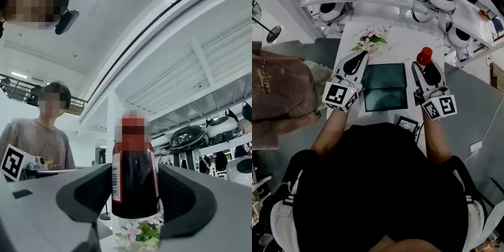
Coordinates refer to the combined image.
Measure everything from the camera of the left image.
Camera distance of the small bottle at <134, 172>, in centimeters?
Its depth is about 9.6 cm.
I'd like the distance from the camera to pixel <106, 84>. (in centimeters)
It's 187.3 cm away.
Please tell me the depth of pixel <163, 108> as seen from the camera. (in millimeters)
It's 2778 mm away.
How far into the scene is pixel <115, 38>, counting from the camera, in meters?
Roughly 2.754 m.
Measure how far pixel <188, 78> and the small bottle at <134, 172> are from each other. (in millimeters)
It's about 2259 mm.
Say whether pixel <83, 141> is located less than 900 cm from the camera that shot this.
Yes
